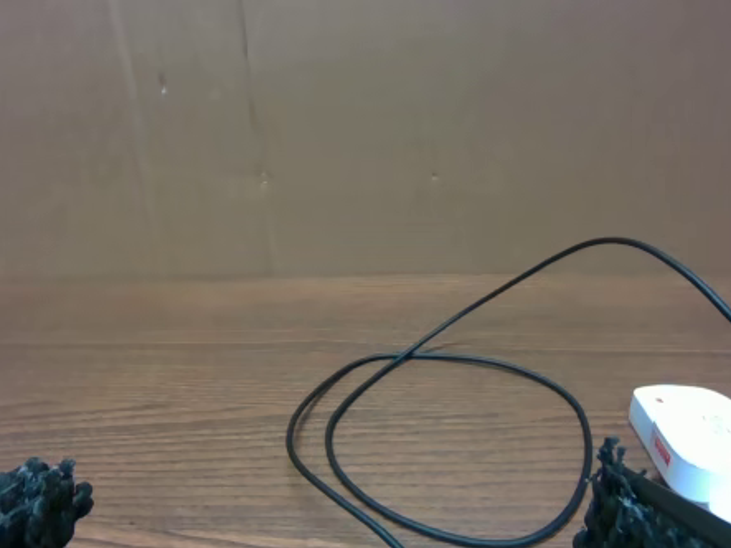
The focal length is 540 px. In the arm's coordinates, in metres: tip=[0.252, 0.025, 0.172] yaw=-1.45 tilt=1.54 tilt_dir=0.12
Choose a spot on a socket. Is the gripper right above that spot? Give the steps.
Socket: pixel (720, 446)
Where the gripper would land: below the image
Error right in the image ≈ 0.190 m
Error up in the image ≈ 0.142 m
Image right, in the arm's axes = (cos(yaw), sin(yaw)) = (cos(-1.45), sin(-1.45)) = (0.121, -0.993)
Image up, in the arm's axes = (-sin(yaw), cos(yaw)) = (0.993, 0.121)
Move = error right × image right + error up × image up = 0.190 × (0.121, -0.993) + 0.142 × (0.993, 0.121) = (0.164, -0.171) m
New position = tip + move = (0.252, 0.025) + (0.164, -0.171) = (0.416, -0.146) m
Length of the move = √(0.164² + (-0.171)²) = 0.237 m
Lined up (within 0.02 m)? 0.237 ≥ 0.02, so no
